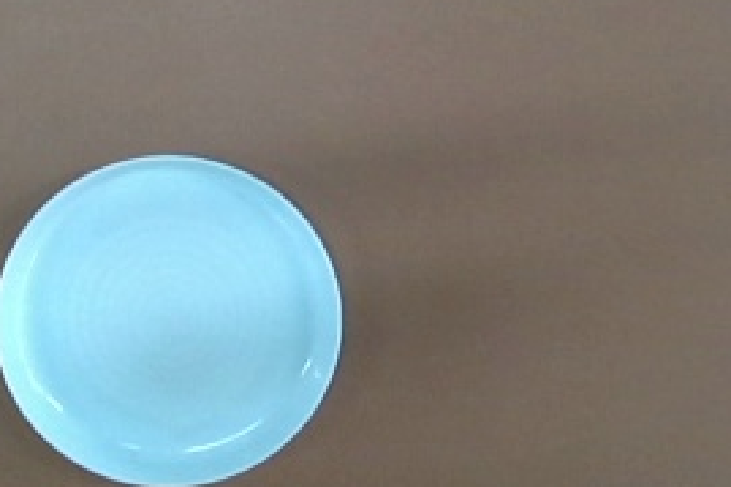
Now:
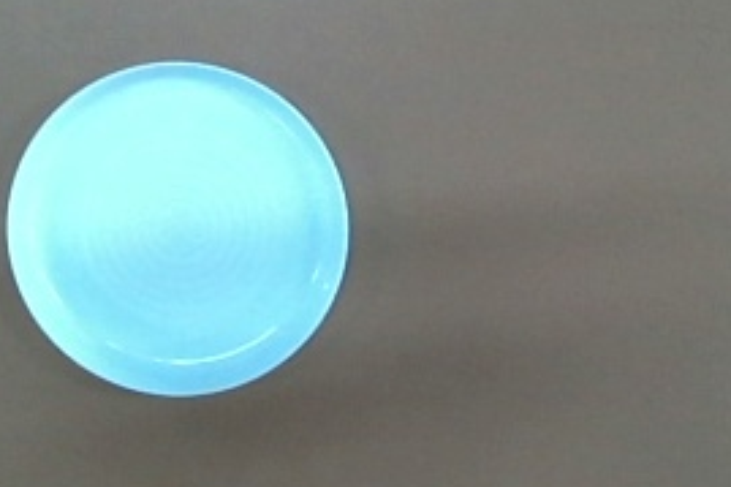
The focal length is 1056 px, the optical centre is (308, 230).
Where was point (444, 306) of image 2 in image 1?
[441, 378]
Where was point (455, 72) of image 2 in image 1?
[442, 146]
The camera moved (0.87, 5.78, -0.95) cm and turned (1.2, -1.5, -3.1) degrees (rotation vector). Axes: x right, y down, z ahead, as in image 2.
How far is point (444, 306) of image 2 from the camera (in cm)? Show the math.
In image 1: (441, 378)
Lens distortion: small
Without the rotation = (441, 378) rotated by (-1.2, 1.5, 3.1) degrees = (461, 409)
Disparity in y = 409 − 306 = 103 px
Pixels from centre = 409 − 230 = 179 px
Depth = (focal length × move down − pixels from centre × move ahead) ÷ disparity = (1056 × 5.78 − 179 × (-0.95)) ÷ 103 = (6103.68 − (-170.05)) ÷ 103 = 6273.73 ÷ 103 = 60.9 cm
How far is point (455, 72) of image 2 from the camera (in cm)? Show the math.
In image 1: (442, 146)
Lens distortion: small
Without the rotation = (442, 146) rotated by (-1.2, 1.5, 3.1) degrees = (474, 176)
Disparity in y = 176 − 72 = 104 px
Pixels from centre = 176 − 230 = -54 px
Depth = (focal length × move down − pixels from centre × move ahead) ÷ disparity = (1056 × 5.78 − (-54) × (-0.95)) ÷ 104 = (6103.68 − 51.3) ÷ 104 = 6052.38 ÷ 104 = 58.2 cm
